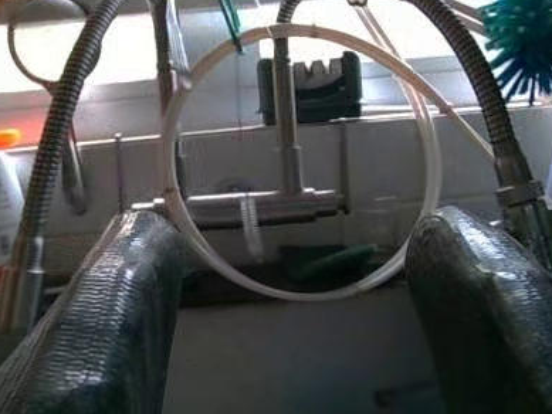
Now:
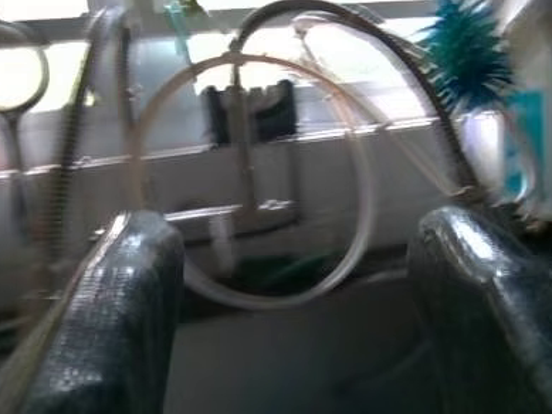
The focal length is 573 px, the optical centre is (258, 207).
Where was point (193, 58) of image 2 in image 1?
[240, 30]
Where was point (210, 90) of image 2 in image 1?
[265, 63]
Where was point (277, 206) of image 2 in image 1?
[324, 191]
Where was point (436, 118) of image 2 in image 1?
[488, 99]
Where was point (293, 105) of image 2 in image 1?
[357, 82]
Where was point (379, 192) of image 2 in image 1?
[450, 182]
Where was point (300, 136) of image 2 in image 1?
[363, 116]
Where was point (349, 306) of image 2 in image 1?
[398, 307]
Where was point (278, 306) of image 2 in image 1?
[312, 300]
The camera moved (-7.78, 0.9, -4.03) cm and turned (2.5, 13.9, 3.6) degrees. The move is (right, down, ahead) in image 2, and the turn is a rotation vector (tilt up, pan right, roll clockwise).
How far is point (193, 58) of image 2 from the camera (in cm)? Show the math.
Match in image 1: (240, 30)
Lens distortion: small
Corrected for the turn = (240, 30) rotated by (-2.5, -13.9, -3.6) degrees = (87, 57)
Shift in x = 87 - 193 = -106 px
Pixels from centre = 87 - 258 = -171 px
Depth = (focal length * move right - pixels from centre * move ahead) / shift = (573 * (-7.78) - (-171) * (-4.03)) / (-106) = (-4457.94 - 689.13) / (-106) = -5147.07 / (-106) = 48.6 cm
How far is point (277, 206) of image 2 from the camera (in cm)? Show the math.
Match in image 1: (324, 191)
Lens distortion: small
Corrected for the turn = (324, 191) rotated by (-2.5, -13.9, -3.6) degrees = (184, 216)
Shift in x = 184 - 277 = -93 px
Pixels from centre = 184 - 258 = -74 px
Depth = (focal length * move right - pixels from centre * move ahead) / shift = (573 * (-7.78) - (-74) * (-4.03)) / (-93) = (-4457.94 - 298.22) / (-93) = -4756.16 / (-93) = 51.1 cm
